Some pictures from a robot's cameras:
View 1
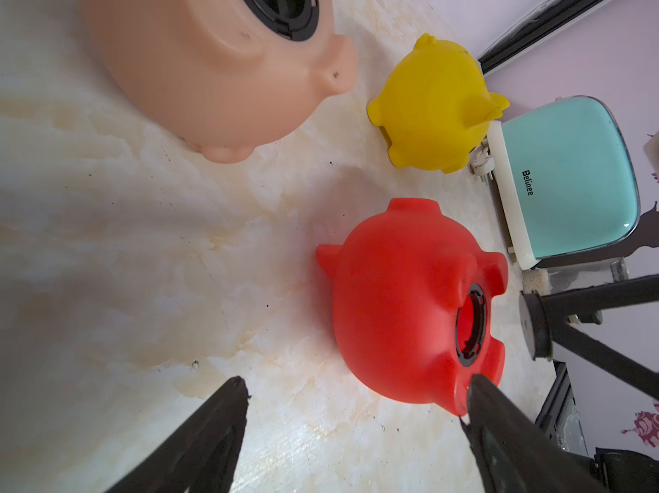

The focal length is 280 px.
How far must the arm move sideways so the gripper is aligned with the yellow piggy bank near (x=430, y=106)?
7.0 centimetres right
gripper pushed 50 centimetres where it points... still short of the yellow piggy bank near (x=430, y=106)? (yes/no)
no
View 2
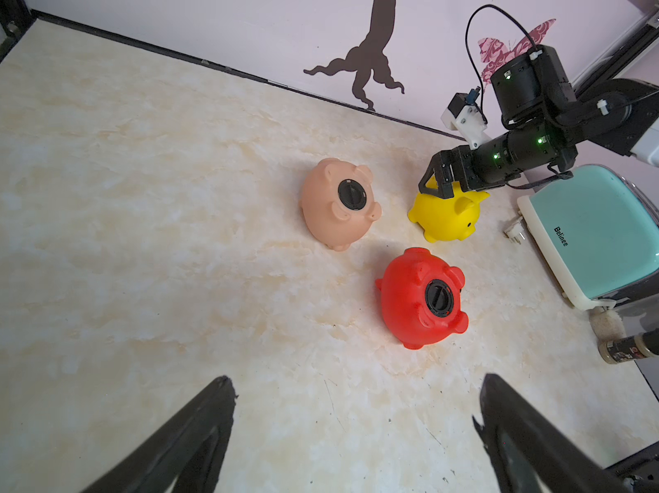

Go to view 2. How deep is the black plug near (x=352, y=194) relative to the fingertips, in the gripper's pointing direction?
29.1 centimetres
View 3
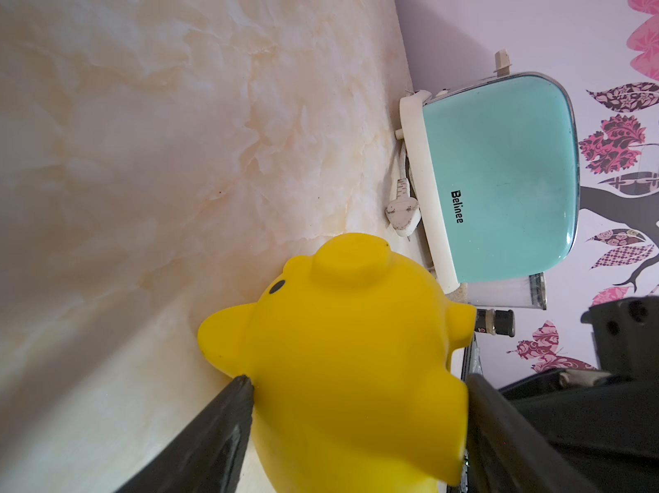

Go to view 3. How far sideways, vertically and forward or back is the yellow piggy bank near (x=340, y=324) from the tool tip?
0.5 centimetres left, 1.9 centimetres up, 1.1 centimetres forward
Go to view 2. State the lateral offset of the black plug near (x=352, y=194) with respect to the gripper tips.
0.2 centimetres left
